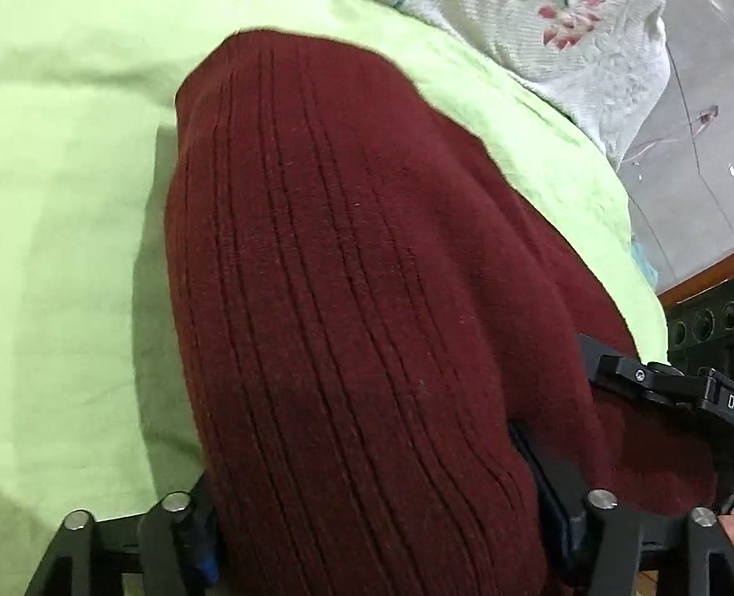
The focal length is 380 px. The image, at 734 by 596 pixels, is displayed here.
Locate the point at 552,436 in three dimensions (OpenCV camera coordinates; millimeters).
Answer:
(49, 36, 87)

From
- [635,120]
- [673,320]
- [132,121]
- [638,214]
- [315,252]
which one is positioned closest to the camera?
[315,252]

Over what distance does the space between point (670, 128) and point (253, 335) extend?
5.036 feet

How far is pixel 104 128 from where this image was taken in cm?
11.9

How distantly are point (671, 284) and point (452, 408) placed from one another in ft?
7.77

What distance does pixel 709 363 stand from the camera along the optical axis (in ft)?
0.56

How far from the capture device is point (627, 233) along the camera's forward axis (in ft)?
1.84

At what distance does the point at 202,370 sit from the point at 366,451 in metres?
0.04

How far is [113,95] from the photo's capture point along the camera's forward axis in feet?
0.40

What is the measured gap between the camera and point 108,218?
0.374 ft

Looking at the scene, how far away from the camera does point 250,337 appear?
0.243 ft

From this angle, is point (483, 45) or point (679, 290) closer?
point (483, 45)

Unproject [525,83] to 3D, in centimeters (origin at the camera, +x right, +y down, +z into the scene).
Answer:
(21.0, -29.9, 43.1)

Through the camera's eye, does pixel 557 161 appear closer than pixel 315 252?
No

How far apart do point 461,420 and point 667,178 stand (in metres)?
1.71

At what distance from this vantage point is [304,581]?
5.7cm

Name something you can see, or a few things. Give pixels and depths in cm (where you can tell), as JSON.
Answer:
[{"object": "light green bed sheet", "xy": [28, 220]}, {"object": "folded dark red ribbed sweater", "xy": [346, 305], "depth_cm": 7.7}]

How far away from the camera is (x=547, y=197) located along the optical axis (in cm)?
32.9
